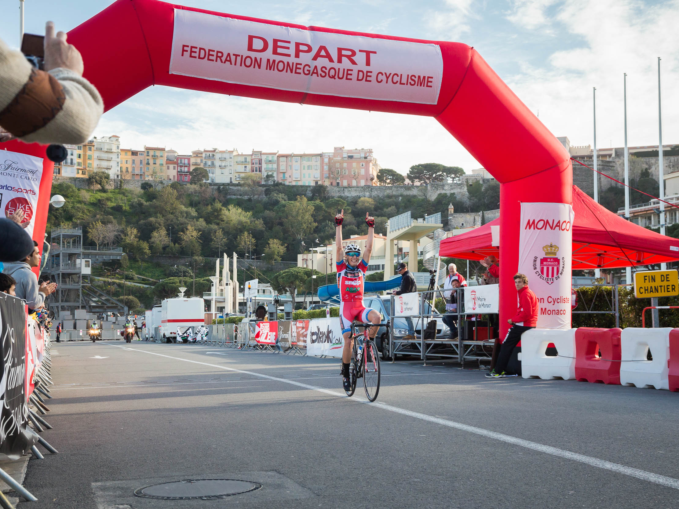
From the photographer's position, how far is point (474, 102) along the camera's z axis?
40.3 ft

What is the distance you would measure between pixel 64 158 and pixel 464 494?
2765 mm

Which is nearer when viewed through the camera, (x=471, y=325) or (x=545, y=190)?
(x=545, y=190)

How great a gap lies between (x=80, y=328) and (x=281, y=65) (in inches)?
2936

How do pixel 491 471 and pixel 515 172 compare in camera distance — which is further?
pixel 515 172

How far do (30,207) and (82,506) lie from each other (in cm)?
758

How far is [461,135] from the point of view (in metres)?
12.9

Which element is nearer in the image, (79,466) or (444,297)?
(79,466)

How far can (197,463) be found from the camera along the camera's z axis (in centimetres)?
489

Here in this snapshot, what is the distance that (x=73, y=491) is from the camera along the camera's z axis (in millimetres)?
4165

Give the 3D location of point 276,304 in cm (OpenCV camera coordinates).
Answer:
(-585, 472, 6407)

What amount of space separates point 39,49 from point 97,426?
5620mm

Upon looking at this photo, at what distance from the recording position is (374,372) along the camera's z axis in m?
8.45

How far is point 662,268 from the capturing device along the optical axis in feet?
113

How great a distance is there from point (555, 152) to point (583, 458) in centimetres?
914

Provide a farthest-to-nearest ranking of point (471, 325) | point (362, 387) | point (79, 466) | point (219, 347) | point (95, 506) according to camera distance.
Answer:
1. point (219, 347)
2. point (471, 325)
3. point (362, 387)
4. point (79, 466)
5. point (95, 506)

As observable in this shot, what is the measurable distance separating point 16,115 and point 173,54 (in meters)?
9.42

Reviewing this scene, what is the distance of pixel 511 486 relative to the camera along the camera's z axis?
4.02m

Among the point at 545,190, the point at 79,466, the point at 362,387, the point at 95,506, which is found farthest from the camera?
the point at 545,190

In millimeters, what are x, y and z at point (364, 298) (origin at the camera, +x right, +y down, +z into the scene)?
(728, 1288, 19929)

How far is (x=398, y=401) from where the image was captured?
8.41m

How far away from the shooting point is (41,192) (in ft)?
34.1

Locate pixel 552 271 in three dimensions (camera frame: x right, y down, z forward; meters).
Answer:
(4.05, 0.33, 13.05)
